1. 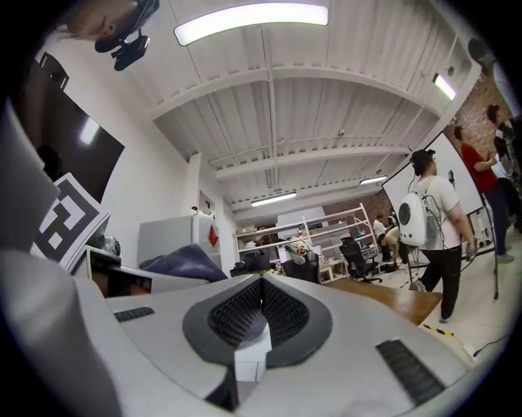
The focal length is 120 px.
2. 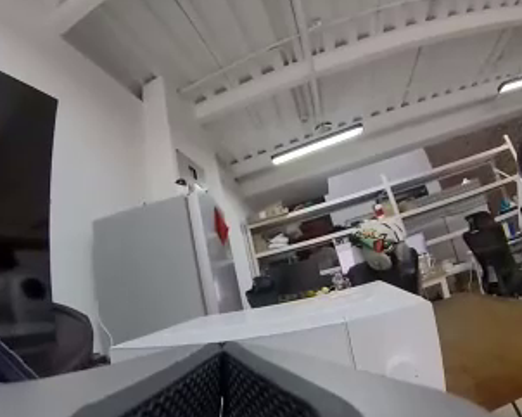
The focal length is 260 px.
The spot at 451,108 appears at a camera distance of 3.59 m.
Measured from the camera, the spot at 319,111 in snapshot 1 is 1.53 m away.
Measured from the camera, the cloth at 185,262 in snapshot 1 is 0.12 m away.
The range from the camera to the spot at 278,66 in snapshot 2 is 2.39 m.
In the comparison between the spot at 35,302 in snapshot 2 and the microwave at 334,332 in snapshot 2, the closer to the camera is the microwave at 334,332 in snapshot 2.
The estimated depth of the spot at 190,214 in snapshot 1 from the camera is 1.46 m.
